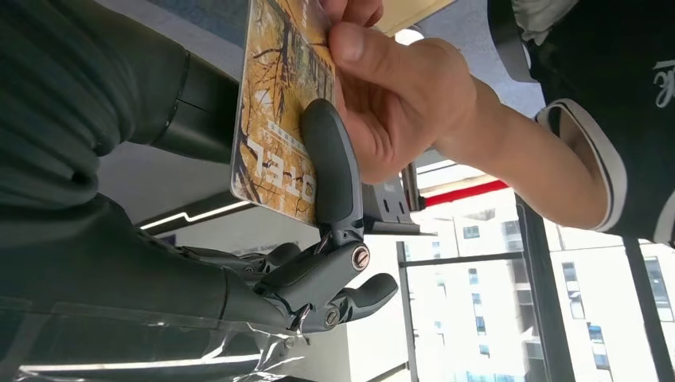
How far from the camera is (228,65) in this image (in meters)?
1.787

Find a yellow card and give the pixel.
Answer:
[278,103]

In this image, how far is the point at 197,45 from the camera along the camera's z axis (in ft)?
5.415
